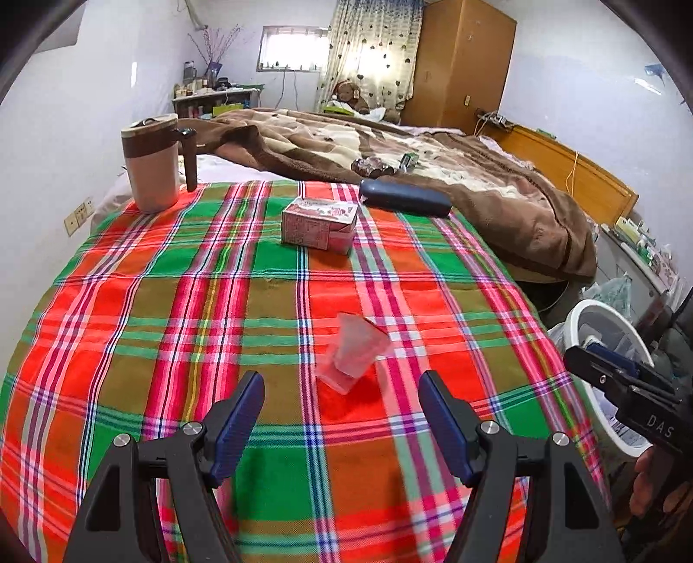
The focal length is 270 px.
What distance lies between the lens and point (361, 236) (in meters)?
0.296

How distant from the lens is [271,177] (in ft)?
1.843

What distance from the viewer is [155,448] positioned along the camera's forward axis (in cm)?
6.1

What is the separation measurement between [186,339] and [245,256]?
10.4cm

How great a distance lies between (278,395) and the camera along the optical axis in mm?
155

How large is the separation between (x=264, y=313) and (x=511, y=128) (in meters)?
2.196

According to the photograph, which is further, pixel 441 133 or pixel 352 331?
pixel 441 133

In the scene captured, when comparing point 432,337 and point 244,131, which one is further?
point 244,131

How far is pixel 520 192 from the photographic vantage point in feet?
2.901

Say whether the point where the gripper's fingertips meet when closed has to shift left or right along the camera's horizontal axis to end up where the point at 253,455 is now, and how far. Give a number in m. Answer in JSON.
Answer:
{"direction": "left", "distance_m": 0.050}

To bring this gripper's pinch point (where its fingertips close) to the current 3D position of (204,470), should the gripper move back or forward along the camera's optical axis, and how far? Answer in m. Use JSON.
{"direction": "back", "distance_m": 0.073}

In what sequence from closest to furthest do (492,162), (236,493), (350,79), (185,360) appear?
(236,493) < (185,360) < (492,162) < (350,79)

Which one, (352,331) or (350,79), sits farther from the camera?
(350,79)

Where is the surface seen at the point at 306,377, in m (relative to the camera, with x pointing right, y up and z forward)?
(-0.024, -0.048, 0.167)

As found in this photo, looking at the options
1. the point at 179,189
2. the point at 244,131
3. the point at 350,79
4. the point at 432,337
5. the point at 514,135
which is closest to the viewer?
the point at 432,337

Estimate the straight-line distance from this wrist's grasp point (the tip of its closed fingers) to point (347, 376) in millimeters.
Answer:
40

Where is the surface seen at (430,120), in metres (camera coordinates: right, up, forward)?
(0.724, 1.531, 1.755)

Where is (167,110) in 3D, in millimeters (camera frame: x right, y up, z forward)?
(-1407, 1543, 1342)

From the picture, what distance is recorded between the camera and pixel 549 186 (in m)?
0.875

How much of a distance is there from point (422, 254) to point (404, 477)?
230mm

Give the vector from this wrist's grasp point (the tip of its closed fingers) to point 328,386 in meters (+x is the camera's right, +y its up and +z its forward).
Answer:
(-0.009, -0.018, 0.034)

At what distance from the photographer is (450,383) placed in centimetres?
17.7

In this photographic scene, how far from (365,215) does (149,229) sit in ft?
0.935

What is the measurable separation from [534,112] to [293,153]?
74.37 inches

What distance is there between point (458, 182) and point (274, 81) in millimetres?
2215

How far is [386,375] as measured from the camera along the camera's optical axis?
17.6cm

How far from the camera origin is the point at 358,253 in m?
0.272
